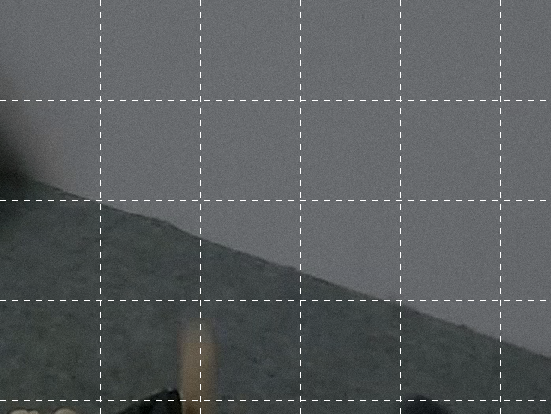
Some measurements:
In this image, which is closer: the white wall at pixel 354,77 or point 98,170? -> In this photo, of the white wall at pixel 354,77 and point 98,170, the one closer to the camera is the white wall at pixel 354,77.
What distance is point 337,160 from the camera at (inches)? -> Seen from the camera, point 337,160 lies at a depth of 20.2 in.
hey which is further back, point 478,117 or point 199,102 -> When point 478,117 and point 199,102 are compared by camera distance, the farther is point 199,102.
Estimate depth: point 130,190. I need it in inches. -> Point 130,190 has a depth from the camera of 23.8 in.
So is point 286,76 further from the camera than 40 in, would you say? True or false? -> False
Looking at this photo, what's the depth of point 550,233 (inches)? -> Looking through the camera, point 550,233 is about 18.5 in away.
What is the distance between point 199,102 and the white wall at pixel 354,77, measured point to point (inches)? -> The direct distance between point 199,102 and the white wall at pixel 354,77 works out to 4.8 in.
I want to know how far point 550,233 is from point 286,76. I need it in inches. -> Between point 550,233 and point 286,76, the distance is 8.0 in.
